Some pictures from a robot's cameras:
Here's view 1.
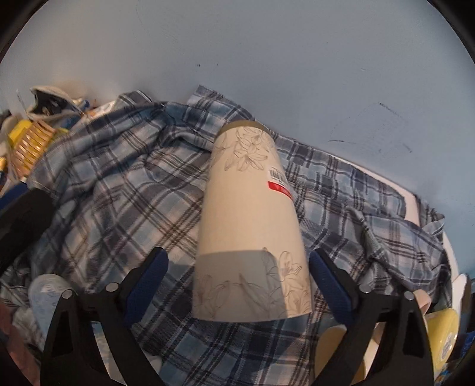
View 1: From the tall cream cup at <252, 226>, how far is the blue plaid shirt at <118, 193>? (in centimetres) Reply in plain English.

Just about 17 centimeters.

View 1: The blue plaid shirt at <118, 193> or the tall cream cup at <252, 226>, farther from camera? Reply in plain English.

The farther one is the blue plaid shirt.

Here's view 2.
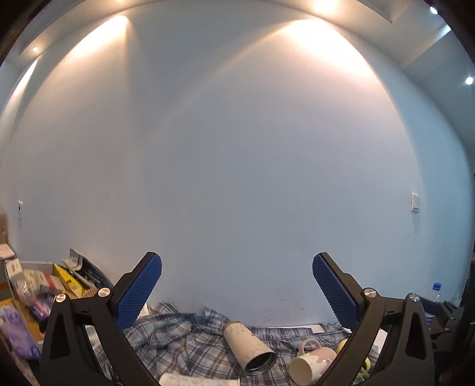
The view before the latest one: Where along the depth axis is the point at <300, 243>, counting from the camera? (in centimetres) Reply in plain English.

The point at <300, 243> sits about 11 centimeters away.

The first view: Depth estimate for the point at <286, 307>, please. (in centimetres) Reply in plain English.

Maybe 8 centimeters.

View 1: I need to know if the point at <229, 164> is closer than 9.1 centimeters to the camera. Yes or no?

no

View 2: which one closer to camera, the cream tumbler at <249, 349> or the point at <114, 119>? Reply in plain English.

Looks like the cream tumbler at <249, 349>.

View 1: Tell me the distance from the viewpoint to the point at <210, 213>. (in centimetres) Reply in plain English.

About 12 centimeters.

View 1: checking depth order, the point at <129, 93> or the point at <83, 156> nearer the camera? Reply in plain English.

The point at <83, 156>.

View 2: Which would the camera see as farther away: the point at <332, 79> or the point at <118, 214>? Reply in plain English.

the point at <332, 79>

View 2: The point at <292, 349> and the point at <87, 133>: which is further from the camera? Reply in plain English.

That would be the point at <87, 133>.

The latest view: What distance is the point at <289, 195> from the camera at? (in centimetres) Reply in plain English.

The camera is 56 centimeters from the point at <289, 195>.

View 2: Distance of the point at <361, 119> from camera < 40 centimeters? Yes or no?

no

